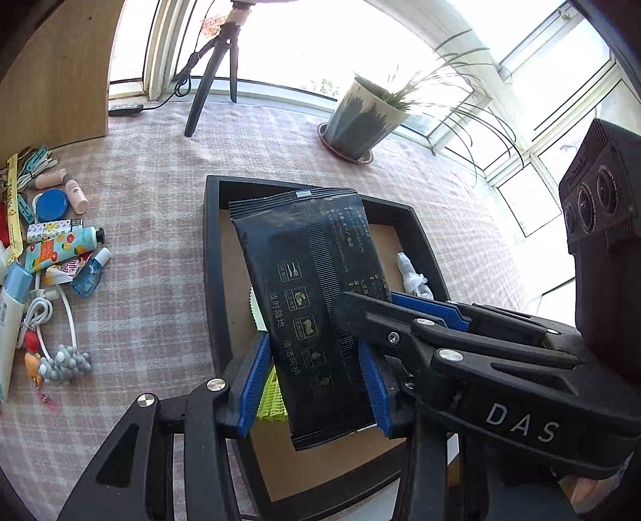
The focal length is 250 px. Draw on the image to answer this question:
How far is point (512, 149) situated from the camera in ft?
3.077

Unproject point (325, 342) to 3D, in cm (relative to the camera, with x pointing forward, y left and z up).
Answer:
(12.0, -0.5, -3.5)

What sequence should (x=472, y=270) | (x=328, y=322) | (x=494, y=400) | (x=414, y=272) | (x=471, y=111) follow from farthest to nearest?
(x=471, y=111)
(x=472, y=270)
(x=414, y=272)
(x=328, y=322)
(x=494, y=400)

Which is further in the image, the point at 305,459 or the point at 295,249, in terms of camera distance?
the point at 305,459

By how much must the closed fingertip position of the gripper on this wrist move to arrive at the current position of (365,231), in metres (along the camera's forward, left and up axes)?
(0.009, -0.029, 0.058)

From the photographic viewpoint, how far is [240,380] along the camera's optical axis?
3.16 inches

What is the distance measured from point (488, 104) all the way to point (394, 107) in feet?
1.839

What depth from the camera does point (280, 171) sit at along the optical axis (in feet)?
1.149

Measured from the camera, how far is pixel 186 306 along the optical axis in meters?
0.214

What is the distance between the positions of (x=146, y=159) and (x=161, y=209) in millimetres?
97

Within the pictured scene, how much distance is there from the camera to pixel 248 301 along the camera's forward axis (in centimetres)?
24.4

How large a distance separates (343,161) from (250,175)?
0.667 ft

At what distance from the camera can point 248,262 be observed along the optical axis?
0.125 metres

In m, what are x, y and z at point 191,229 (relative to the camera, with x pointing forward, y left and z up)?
(0.248, 0.140, 0.048)

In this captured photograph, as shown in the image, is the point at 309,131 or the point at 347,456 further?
the point at 309,131

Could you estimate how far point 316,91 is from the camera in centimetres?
49.1

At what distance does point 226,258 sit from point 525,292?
105.9cm

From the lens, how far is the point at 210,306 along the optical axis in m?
0.182

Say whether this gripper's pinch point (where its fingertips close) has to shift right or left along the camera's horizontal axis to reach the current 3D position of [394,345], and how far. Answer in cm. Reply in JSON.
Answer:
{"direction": "right", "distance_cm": 2.9}

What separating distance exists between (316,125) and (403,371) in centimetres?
51.8

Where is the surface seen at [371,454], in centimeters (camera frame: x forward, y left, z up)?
(22.5, -6.3, -21.3)

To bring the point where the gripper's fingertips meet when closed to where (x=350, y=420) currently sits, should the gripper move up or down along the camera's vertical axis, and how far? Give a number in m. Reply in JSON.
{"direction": "down", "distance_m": 0.043}

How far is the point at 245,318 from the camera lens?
23.5 centimetres

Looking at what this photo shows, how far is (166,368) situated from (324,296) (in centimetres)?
16.7

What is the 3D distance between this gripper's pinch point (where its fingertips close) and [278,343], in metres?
0.024

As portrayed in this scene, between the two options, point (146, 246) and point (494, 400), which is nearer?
point (494, 400)

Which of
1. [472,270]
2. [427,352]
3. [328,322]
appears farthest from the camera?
[472,270]
